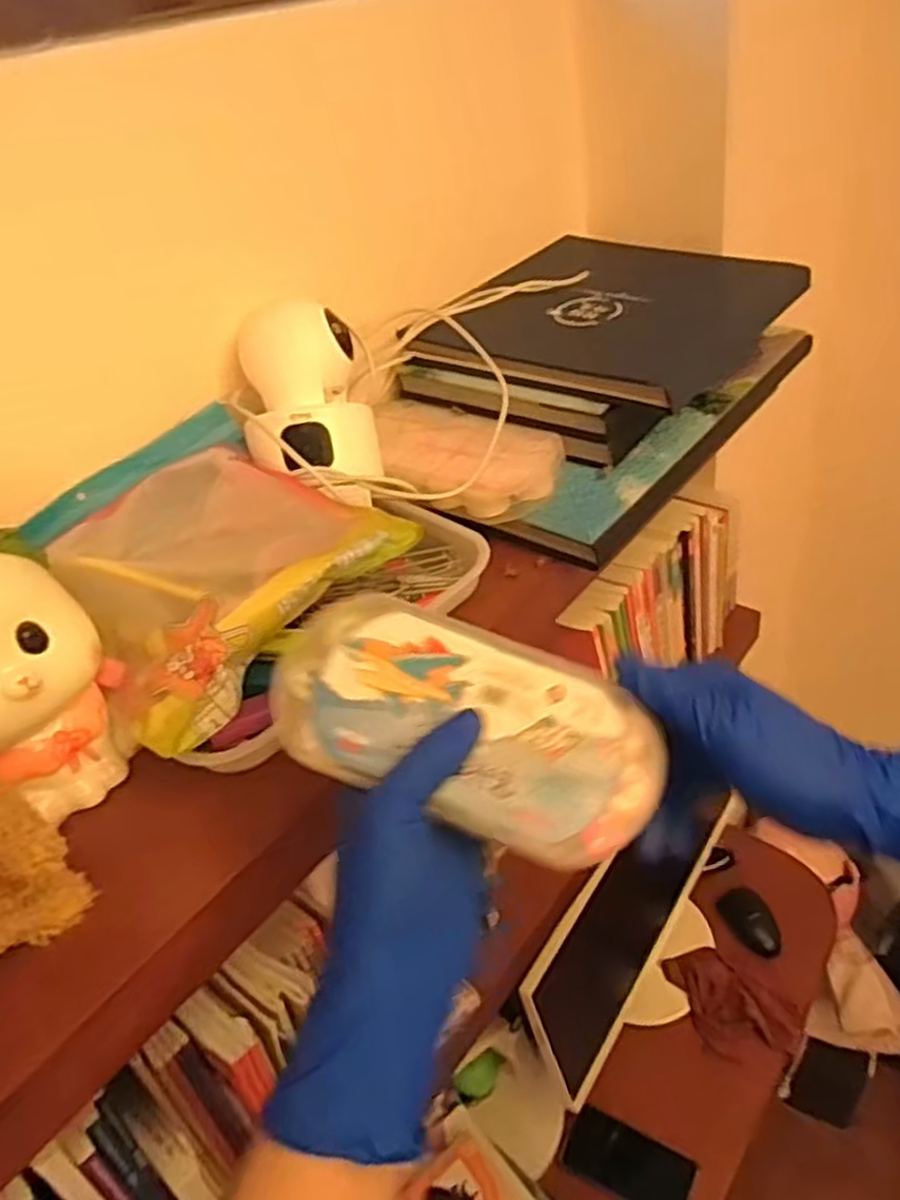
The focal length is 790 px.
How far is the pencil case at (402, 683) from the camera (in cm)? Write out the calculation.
Opposite edges: (282, 650), (657, 805)
True size ~ 18.3 cm
Size in the image = sqrt((657 - 282)**2 + (805 - 650)**2) = 406 px
Distance = focal length * true size / size in the image = 790 * 18.3 / 406 = 35.6 cm
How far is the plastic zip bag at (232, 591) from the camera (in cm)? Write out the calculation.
Opposite edges: (134, 744), (380, 511)
True size ~ 19.3 cm
Size in the image = sqrt((380 - 134)**2 + (744 - 511)**2) = 339 px
Distance = focal length * true size / size in the image = 790 * 19.3 / 339 = 45.0 cm
